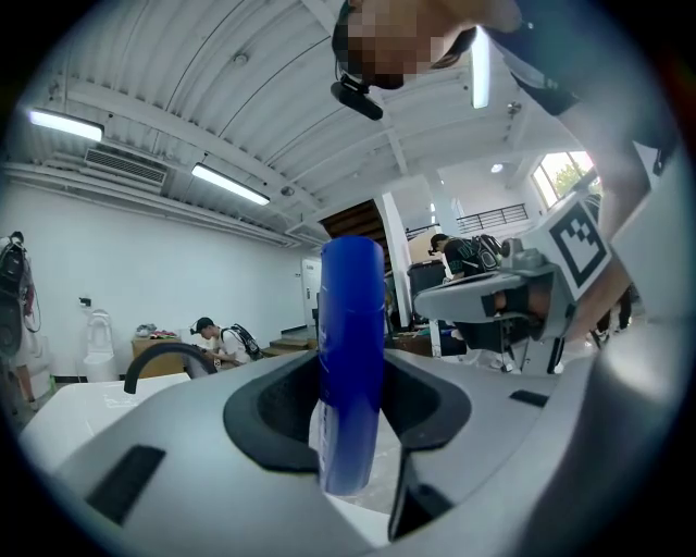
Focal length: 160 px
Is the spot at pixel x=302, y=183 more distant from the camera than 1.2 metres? yes
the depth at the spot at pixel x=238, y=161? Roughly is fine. approx. 1.6 metres
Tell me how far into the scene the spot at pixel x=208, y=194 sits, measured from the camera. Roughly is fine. approx. 2.1 metres
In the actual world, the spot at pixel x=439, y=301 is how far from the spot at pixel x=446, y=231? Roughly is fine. approx. 2.3 metres
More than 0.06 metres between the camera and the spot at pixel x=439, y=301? yes
